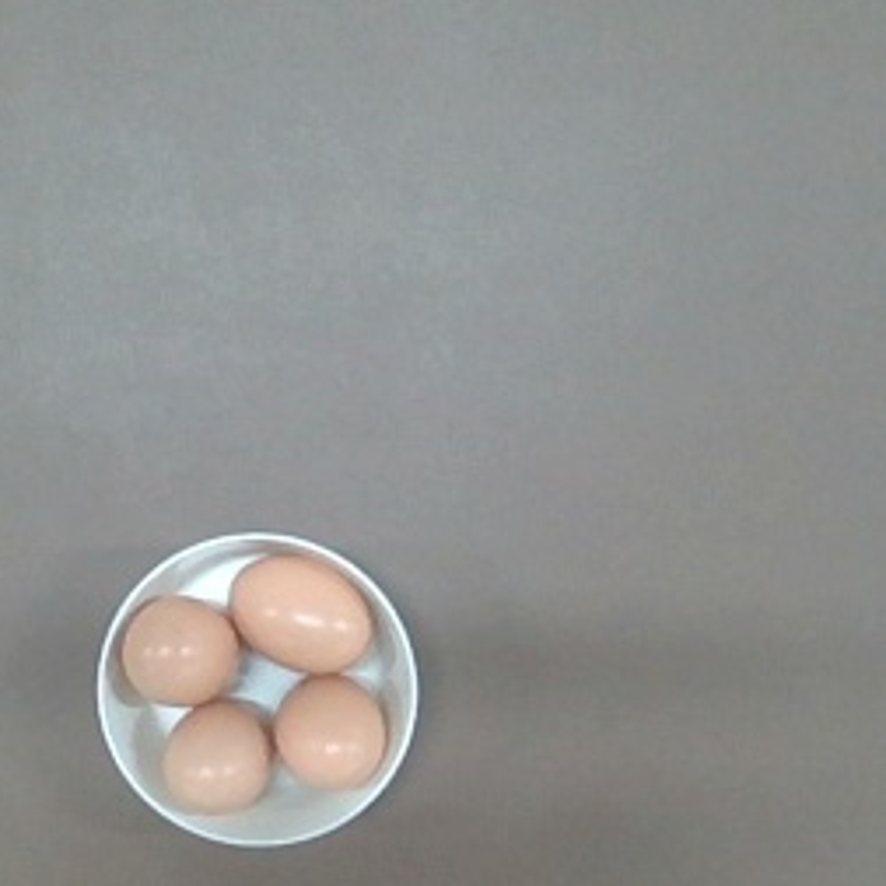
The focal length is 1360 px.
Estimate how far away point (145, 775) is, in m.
0.518
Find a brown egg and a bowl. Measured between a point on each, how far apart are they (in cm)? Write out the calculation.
Brown egg: at (299, 611), depth ≈ 50.4 cm
Bowl: at (292, 810), depth ≈ 52.0 cm
Gap across the image ≈ 7.6 cm
Depth gap = 52.0 - 50.4 = 1.6 cm
Straight-line distance = √(gap across the image² + depth gap²) = √(7.6² + 1.6²) = 7.8 cm
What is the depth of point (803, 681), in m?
0.552
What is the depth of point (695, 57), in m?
0.515
